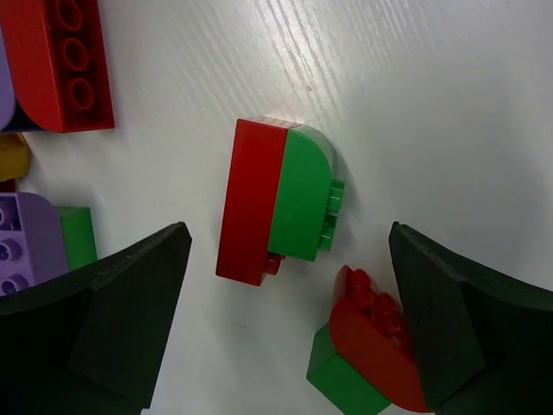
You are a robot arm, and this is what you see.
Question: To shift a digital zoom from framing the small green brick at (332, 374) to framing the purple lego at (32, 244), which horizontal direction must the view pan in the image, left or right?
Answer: Left.

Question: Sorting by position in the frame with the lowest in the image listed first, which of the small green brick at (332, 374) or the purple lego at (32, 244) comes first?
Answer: The small green brick.

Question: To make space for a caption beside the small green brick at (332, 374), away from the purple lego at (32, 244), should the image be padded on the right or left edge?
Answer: Right.

